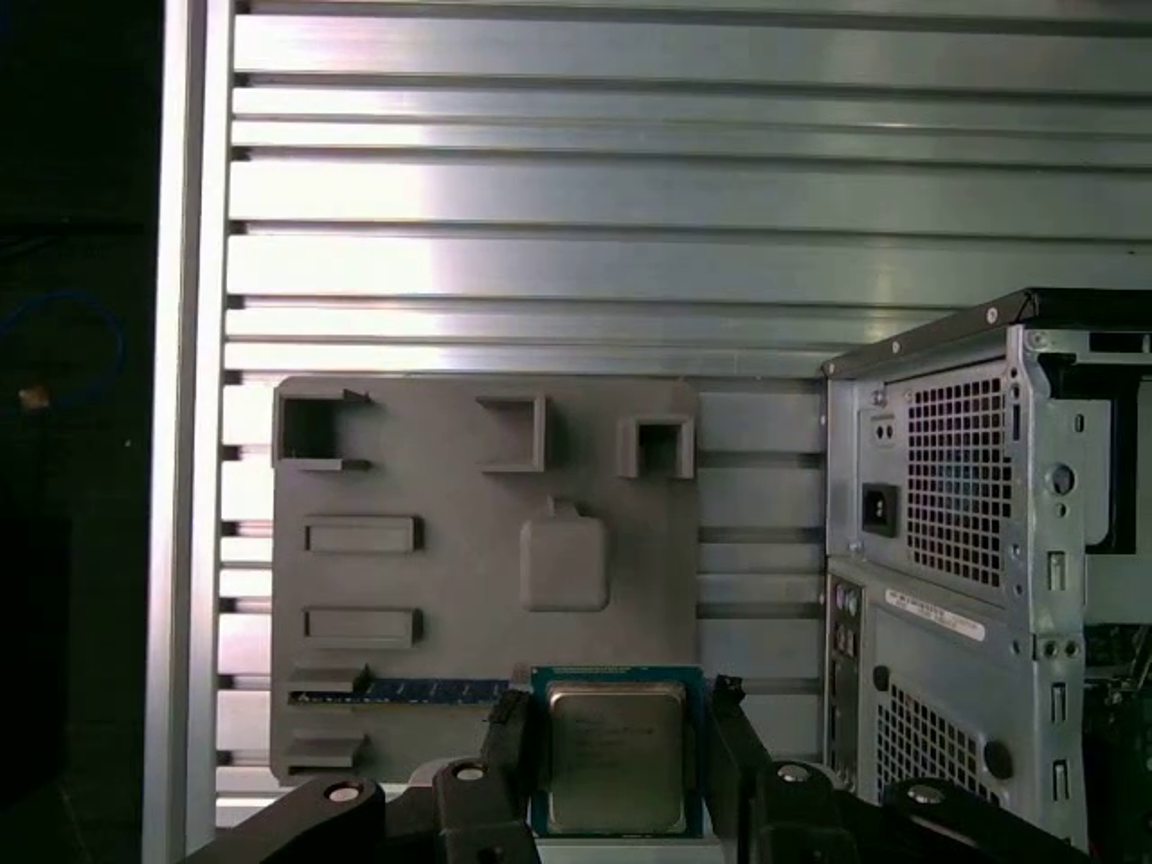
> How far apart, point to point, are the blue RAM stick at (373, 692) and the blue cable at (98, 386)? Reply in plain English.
The Euclidean distance from the blue RAM stick at (373, 692) to the blue cable at (98, 386) measures 115.5 cm.
